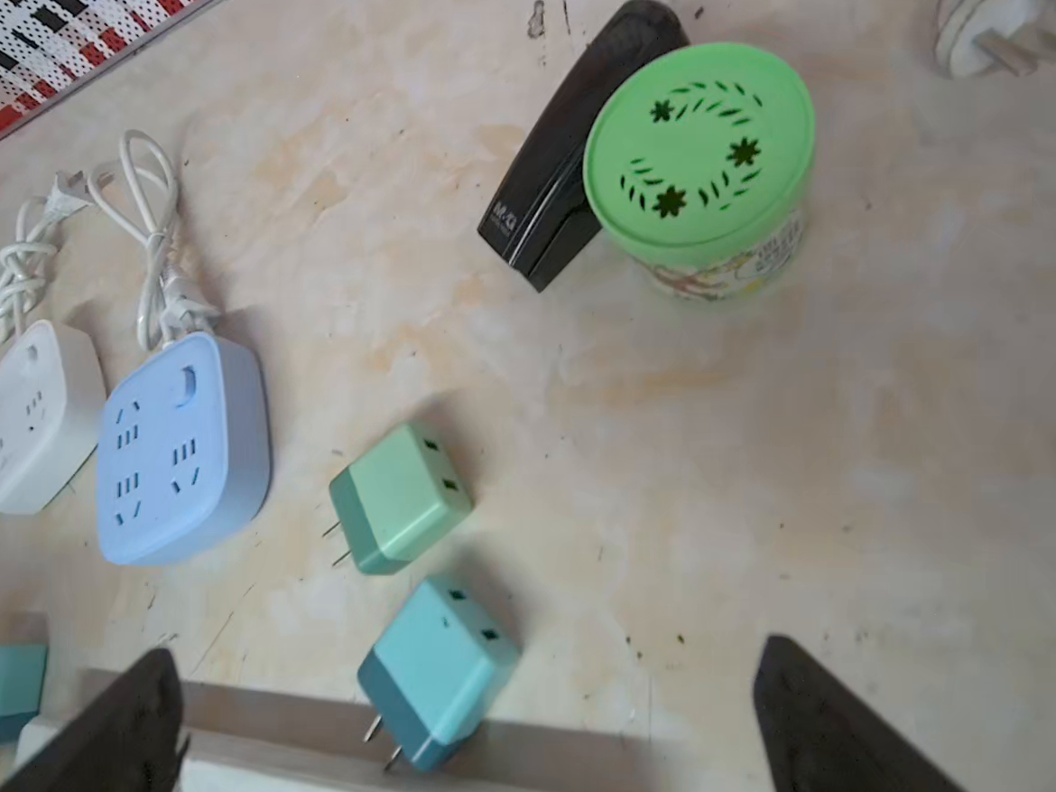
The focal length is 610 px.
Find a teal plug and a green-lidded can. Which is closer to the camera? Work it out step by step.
Teal plug: pixel (400, 496), depth ~ 23.5 cm
Green-lidded can: pixel (700, 138), depth ~ 18.9 cm
Compare the depths: 18.9 < 23.5
Closer to the camera: green-lidded can
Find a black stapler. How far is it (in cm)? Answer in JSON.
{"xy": [538, 225], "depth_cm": 23.1}
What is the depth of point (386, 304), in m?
0.298
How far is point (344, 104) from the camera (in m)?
0.358
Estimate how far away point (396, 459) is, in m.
0.241
